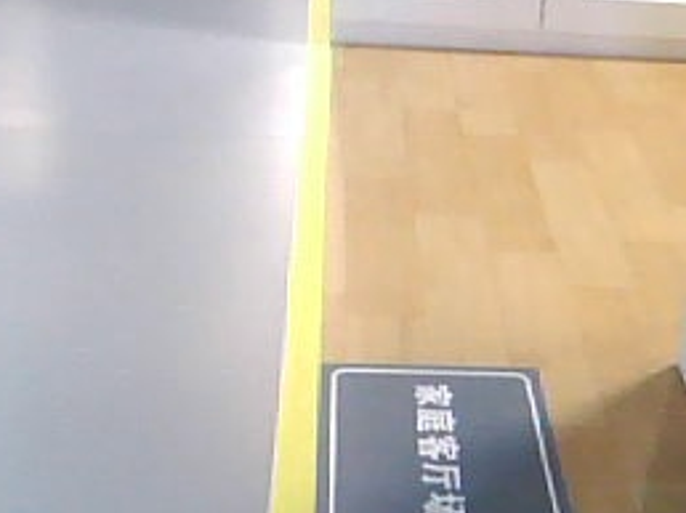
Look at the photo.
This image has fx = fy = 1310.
Point <663, 65> — depth? I need it in cm. Format: JSON
Answer: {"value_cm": 300}
I want to know how far point <416, 110> is from point <663, 65>. I need it in cm. Format: JSON
Answer: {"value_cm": 68}
Estimate depth: point <285, 25>. I need it in cm. Format: JSON
Answer: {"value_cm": 315}
Camera distance of point <163, 99>? I need it in cm. Format: JSON
Answer: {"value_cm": 273}
What's the z-distance of point <424, 434> from the camera? I need it in cm. Format: JSON
Answer: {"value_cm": 171}
Point <166, 309> is how far from the camera? I need it in cm. Format: JSON
Answer: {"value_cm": 199}
